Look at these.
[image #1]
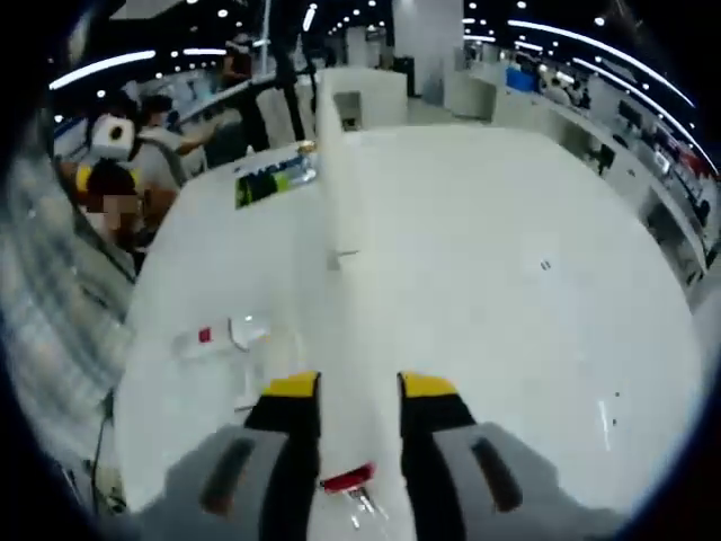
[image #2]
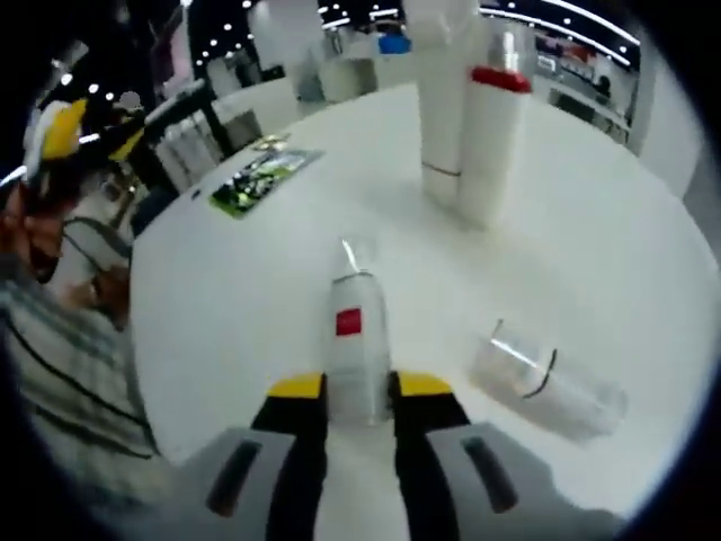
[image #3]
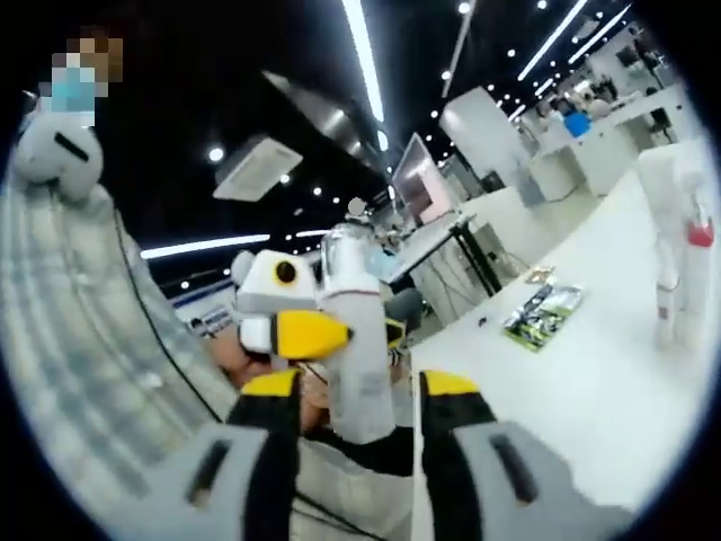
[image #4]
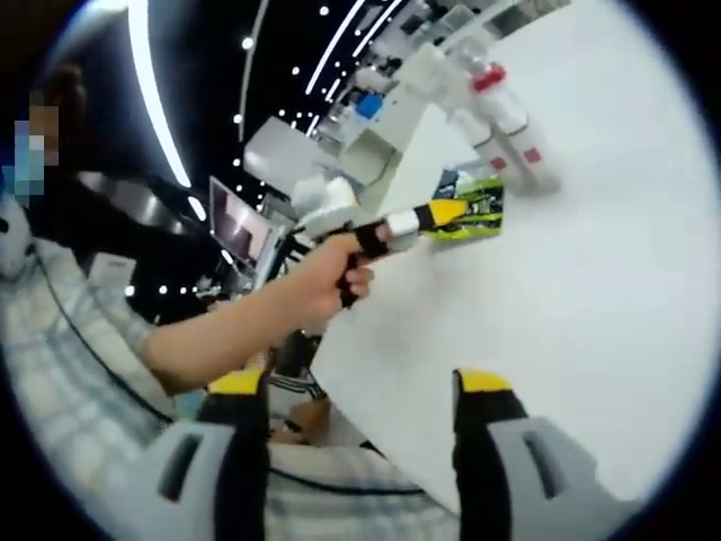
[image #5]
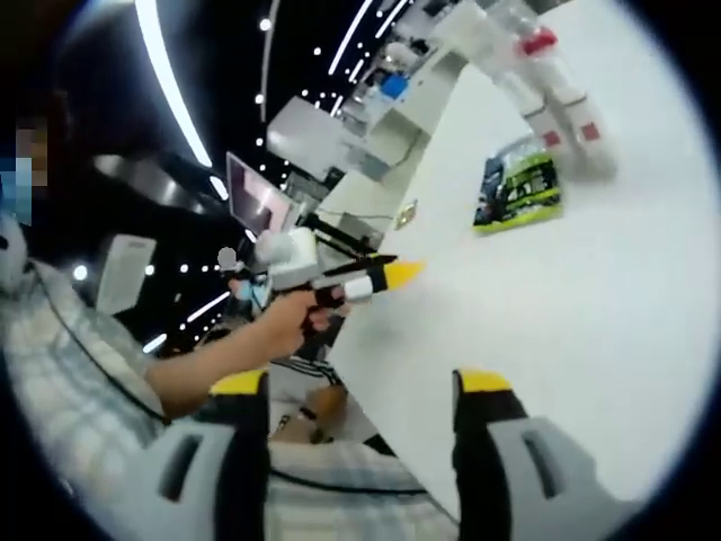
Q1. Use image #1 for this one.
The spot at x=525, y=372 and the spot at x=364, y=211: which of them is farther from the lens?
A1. The spot at x=364, y=211

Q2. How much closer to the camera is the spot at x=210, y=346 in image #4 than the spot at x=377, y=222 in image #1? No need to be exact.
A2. 0.09 m

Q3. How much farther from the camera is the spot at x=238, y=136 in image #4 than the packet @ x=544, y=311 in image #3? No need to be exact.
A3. 3.23 m

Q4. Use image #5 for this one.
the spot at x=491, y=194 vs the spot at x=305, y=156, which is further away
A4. The spot at x=305, y=156

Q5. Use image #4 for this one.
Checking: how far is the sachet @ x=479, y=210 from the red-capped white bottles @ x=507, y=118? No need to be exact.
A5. Roughly 0.13 m

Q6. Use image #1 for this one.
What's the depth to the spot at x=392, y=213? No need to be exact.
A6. Roughly 0.29 m

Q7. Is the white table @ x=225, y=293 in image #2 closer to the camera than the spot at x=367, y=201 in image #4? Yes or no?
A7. Yes

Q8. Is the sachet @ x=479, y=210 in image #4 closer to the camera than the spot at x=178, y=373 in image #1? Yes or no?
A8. No

